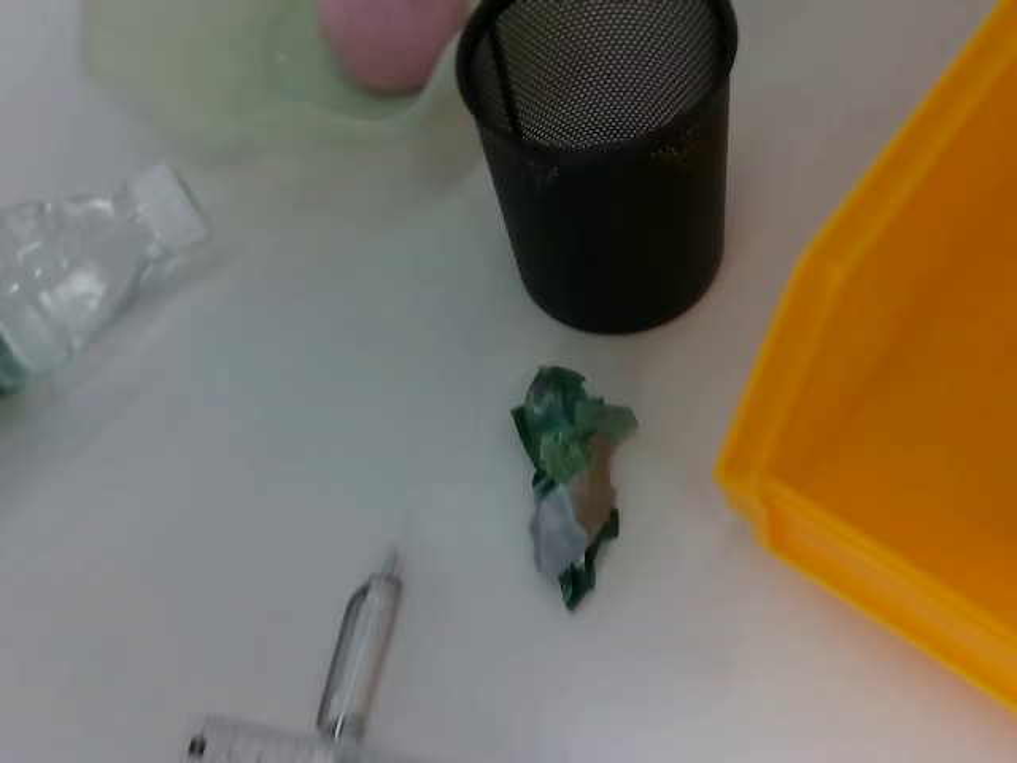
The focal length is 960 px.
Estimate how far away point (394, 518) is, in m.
0.335
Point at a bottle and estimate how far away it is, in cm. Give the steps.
Location: (80, 255)
Edge pixels: (43, 203), (110, 321)
Size in pixels = sqrt((110 - 43)^2 + (321 - 203)^2) = 136 px
Actual size ≈ 5.1 cm
Depth = focal length * actual size / size in pixels = 960 * 5.1 / 136 = 36.0 cm
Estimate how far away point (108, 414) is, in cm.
37.7
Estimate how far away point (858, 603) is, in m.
0.266
